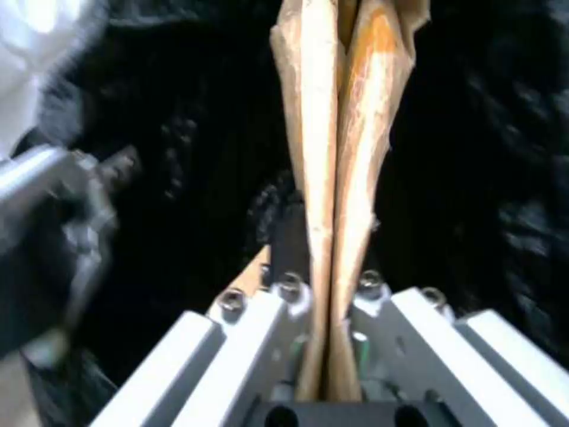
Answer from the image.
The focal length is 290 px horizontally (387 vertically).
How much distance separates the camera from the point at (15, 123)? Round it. approximately 40 cm
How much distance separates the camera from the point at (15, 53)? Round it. approximately 37 cm
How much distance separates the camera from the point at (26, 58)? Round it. approximately 38 cm
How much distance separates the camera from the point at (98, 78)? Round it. approximately 14 cm
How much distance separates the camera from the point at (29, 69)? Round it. approximately 39 cm
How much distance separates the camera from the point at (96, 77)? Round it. approximately 14 cm
